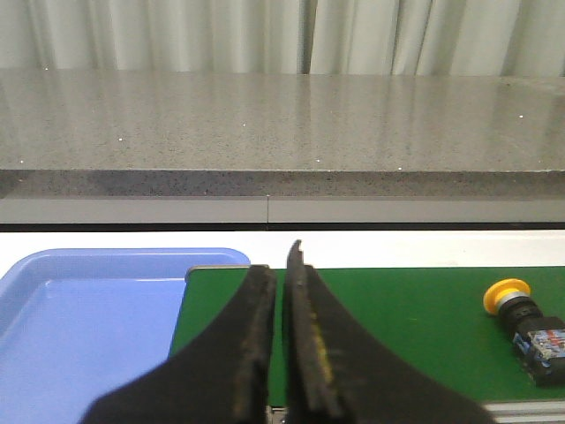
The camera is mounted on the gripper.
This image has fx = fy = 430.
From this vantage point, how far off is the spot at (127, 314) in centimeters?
45.8 cm

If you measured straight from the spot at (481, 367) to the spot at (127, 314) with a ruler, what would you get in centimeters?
33.8 cm

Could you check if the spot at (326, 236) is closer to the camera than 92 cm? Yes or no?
yes

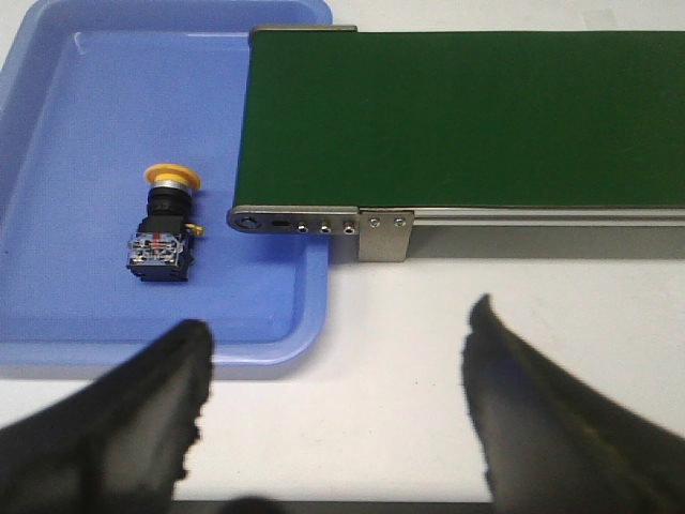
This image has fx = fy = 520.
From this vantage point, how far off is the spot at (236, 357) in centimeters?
30.8 cm

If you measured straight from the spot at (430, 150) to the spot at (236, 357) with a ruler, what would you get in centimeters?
17.3 cm

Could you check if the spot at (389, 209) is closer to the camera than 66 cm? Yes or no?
yes

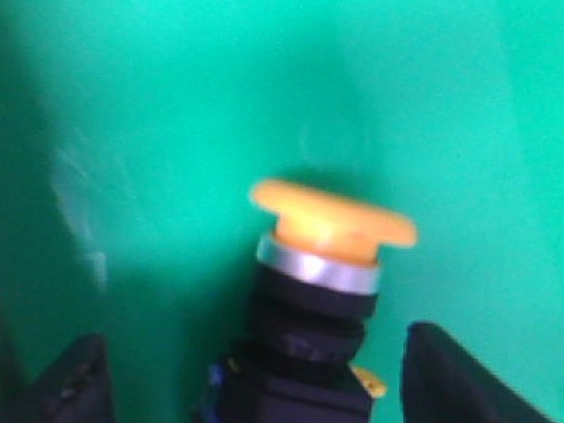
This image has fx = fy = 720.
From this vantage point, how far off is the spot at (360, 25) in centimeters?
15.6 cm

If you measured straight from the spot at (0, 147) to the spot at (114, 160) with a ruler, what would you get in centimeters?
2.2 cm

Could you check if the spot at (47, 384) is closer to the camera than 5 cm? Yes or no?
no

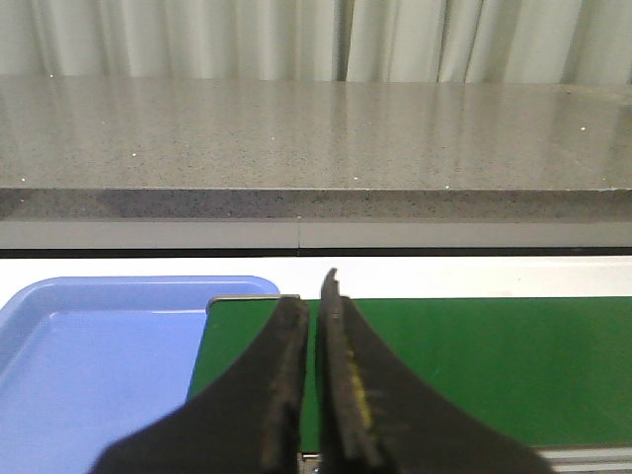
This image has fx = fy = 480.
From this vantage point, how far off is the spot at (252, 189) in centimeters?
56.7 cm

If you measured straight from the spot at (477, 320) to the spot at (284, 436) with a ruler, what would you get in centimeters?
36.8 cm

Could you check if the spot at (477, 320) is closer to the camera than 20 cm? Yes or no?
no

